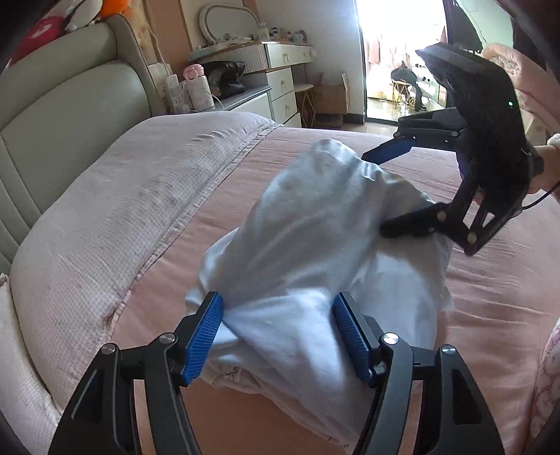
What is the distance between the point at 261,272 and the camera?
12.4cm

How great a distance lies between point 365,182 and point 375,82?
3.010 metres

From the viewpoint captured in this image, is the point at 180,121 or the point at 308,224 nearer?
the point at 308,224

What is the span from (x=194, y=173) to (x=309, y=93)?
1.388 metres

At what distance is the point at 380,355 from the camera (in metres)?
0.067

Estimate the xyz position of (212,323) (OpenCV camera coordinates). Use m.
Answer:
(-0.032, 0.042, 0.099)

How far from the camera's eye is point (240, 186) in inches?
12.41

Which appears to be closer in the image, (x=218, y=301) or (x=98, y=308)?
(x=218, y=301)

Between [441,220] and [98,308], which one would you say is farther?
[98,308]

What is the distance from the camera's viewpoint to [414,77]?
5.071 ft

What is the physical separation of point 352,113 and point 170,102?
56.62 inches

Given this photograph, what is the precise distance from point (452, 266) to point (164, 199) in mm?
371

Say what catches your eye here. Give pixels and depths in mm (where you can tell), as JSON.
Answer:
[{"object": "folded light blue garment", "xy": [315, 259], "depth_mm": 126}, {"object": "pink sheet", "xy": [490, 280]}]

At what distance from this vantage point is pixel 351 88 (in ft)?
4.290

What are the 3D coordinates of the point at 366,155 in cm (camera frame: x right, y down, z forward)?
(8.5, -8.1, 18.2)

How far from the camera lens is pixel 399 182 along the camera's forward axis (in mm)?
144

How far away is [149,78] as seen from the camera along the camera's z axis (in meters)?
0.465

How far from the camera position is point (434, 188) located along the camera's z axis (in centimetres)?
25.5
